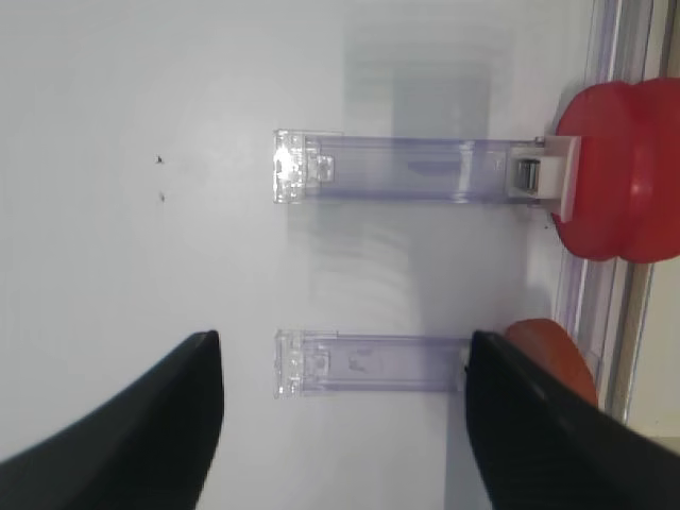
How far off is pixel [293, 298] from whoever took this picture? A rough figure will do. Around 30 cm.
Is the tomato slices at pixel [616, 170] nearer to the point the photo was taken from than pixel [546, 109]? Yes
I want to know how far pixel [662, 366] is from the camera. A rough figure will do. I'd say 31 cm.
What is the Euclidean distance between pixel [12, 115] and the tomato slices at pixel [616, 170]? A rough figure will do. Somewhere around 29 cm.
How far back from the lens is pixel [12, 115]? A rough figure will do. Pixel [12, 115] sits about 27 cm away.
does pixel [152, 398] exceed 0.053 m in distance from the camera Yes
